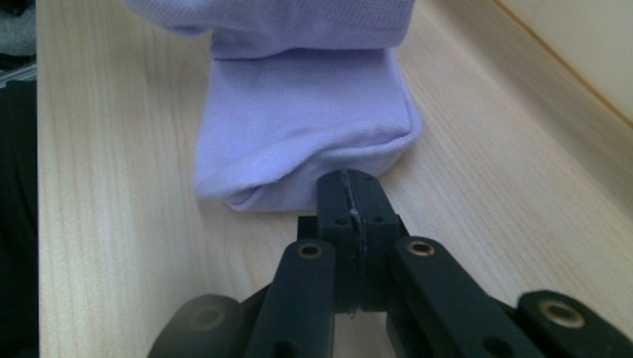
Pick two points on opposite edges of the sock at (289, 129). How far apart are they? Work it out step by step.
Physical span ≈ 7.0 cm
Edge pixels: (200, 129), (420, 129)
Span in the image = 420 - 200 = 220 px
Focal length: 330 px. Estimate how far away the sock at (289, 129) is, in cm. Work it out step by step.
Depth = focal length * physical span / span in the image = 330 * 7.0 / 220 = 10.5 cm
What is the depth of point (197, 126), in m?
0.14
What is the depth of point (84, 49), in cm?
16.5
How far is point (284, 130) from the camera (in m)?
0.10
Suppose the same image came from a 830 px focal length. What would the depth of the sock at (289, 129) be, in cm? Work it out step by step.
Depth = focal length * physical span / span in the image = 830 * 7.0 / 220 = 26.4 cm
